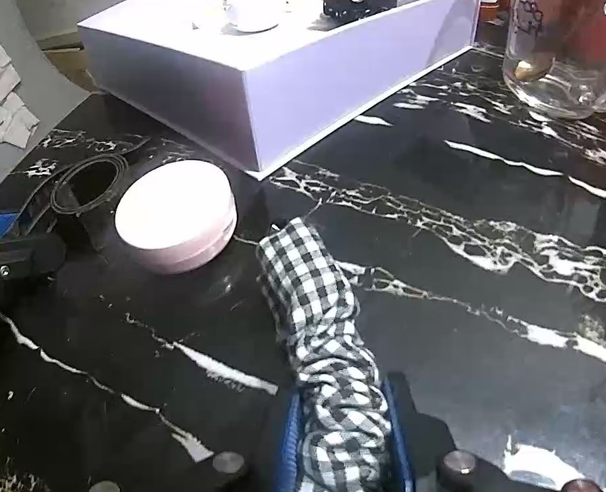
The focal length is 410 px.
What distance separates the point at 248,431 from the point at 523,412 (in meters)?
0.093

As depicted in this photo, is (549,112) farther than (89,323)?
Yes

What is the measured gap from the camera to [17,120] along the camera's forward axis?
69.0cm

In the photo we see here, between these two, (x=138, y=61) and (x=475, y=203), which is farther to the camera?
(x=138, y=61)

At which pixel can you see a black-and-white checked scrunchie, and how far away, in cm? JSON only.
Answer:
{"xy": [325, 322], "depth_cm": 12.6}

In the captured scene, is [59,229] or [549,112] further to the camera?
[549,112]

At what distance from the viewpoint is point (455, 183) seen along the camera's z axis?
0.187m

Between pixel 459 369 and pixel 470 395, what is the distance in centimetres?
1.0

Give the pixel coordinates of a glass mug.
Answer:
(570, 29)

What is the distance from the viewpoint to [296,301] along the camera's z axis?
13.1cm

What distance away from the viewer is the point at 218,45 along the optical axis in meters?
0.313

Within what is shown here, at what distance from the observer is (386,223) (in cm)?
17.4

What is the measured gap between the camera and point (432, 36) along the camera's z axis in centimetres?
23.8

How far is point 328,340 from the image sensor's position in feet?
0.405

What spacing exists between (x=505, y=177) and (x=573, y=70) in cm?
9.2

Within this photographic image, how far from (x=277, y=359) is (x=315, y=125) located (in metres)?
0.124

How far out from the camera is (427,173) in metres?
0.193

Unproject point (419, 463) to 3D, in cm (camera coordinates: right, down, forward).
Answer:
(2.4, 4.5, 7.5)

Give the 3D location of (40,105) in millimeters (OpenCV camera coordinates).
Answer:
(-584, -319, 734)
